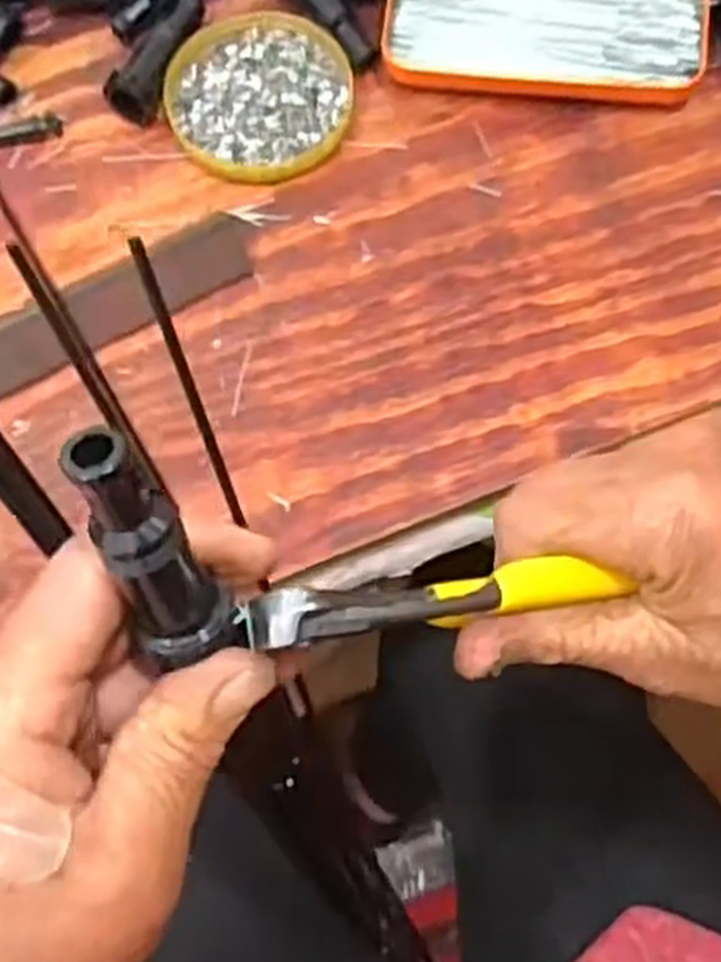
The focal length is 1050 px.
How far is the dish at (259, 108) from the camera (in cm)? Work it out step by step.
Opposite edges: (161, 98), (356, 98)
Physical size ≈ 9.0 cm
Apparent size = 356 − 161 = 195 px
Distance = focal length × physical size / apparent size = 1050 × 9.0 / 195 = 48.5 cm
